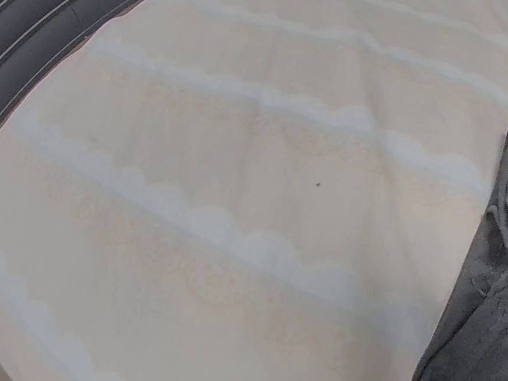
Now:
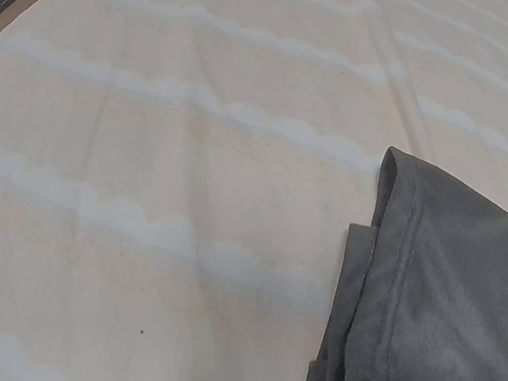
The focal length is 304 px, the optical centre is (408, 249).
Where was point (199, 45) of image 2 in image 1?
[353, 9]
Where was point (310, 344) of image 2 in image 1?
[471, 213]
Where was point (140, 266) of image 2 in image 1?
[322, 138]
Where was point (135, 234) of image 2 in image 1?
[317, 117]
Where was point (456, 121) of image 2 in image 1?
out of view
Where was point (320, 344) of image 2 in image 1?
[479, 215]
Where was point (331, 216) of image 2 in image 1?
[482, 127]
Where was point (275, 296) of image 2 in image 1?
[440, 173]
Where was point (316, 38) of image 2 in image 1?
[448, 12]
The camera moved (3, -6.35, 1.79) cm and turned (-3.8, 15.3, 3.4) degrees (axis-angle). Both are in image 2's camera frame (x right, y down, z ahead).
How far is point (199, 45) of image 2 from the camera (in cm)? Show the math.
In image 1: (353, 9)
Lens distortion: too large to triangulate
Estimated depth ≈ 14.6 cm
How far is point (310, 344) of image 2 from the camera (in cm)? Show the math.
In image 1: (471, 213)
Lens distortion: too large to triangulate
Estimated depth ≈ 11.6 cm
